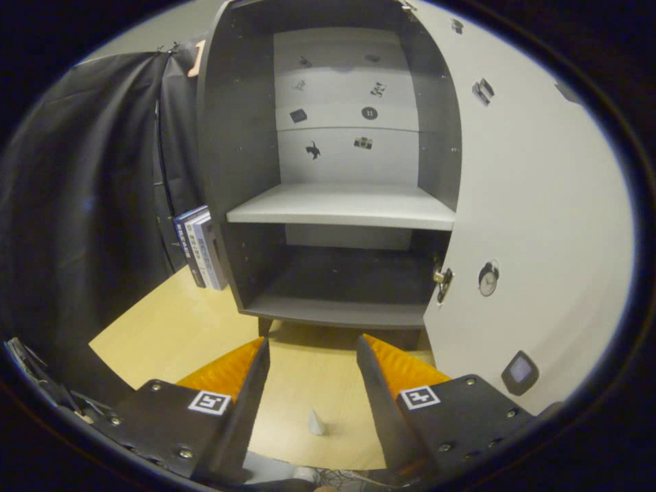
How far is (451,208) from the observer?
0.32 meters

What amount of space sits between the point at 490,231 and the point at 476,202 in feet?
0.15

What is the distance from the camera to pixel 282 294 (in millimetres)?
402

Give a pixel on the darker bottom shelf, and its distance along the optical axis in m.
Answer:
[342,311], 0.359 m

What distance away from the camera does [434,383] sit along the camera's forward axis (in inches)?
3.00

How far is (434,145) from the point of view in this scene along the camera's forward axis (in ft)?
1.17

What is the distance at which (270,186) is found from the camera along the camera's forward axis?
0.47 m

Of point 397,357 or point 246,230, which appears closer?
point 397,357

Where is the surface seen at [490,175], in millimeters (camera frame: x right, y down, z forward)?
(168, -84, 174)

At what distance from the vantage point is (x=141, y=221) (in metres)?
0.63

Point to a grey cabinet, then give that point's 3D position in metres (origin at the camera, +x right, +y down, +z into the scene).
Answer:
(239, 137), at (-0.145, -0.214, 0.315)

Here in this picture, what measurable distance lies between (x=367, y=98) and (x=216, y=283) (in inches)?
27.35

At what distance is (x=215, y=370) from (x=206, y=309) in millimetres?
513

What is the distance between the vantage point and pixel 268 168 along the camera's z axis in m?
0.45

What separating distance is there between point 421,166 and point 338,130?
0.705 ft

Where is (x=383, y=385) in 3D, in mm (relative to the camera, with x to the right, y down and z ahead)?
(27, 72, 81)

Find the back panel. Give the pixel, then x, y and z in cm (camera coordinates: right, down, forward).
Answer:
(342, 147), at (3.6, -26.9, 48.4)

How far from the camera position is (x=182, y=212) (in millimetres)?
708

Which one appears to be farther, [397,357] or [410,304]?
[410,304]

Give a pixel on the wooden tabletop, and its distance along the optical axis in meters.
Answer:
(178,335), 0.418 meters

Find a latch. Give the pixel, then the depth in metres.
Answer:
(441, 279), 0.286 metres

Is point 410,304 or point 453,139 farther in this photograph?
point 410,304
